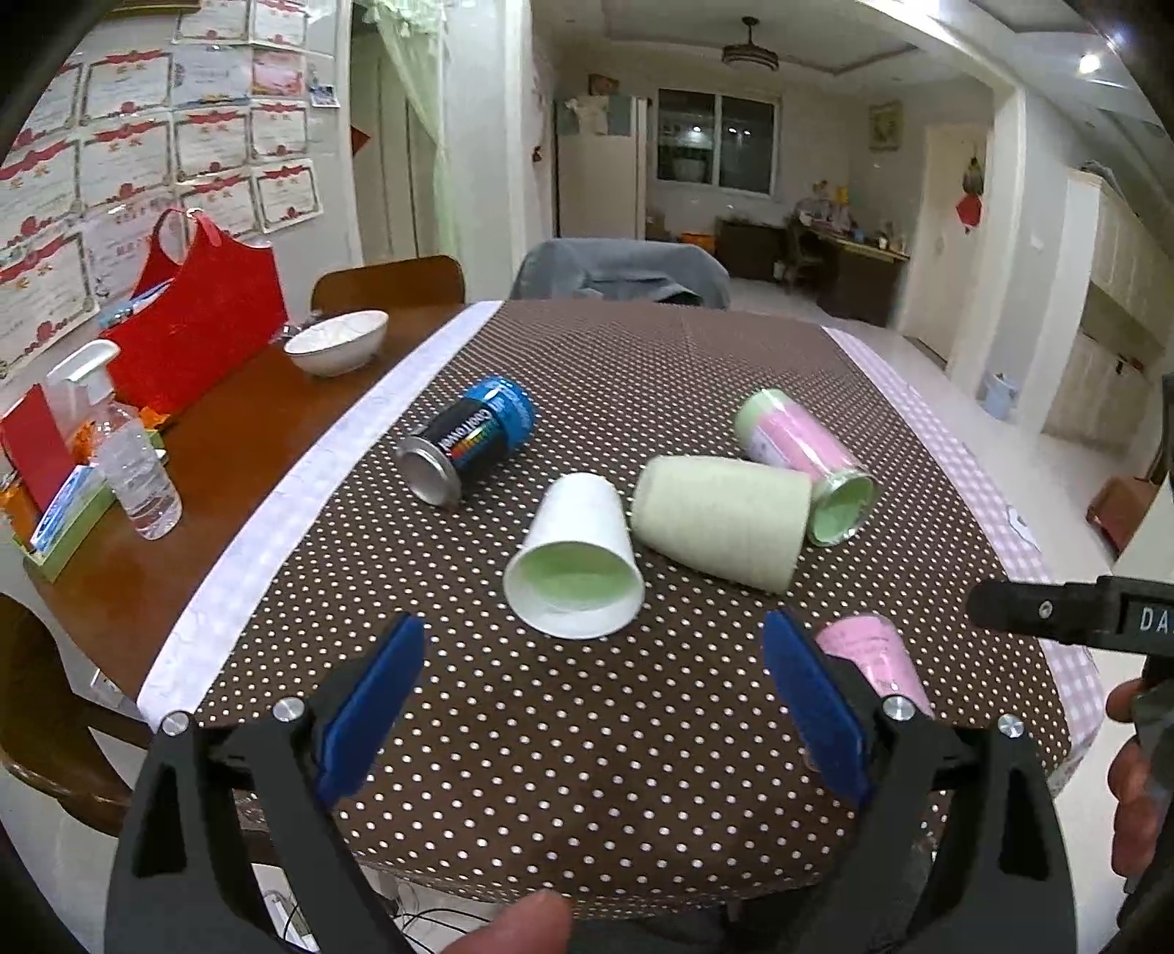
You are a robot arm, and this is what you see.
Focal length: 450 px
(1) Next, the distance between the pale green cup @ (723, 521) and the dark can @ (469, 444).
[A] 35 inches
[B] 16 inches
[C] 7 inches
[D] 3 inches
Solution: C
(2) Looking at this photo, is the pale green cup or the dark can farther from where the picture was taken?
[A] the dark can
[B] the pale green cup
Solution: A
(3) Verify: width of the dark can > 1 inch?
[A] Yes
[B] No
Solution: A
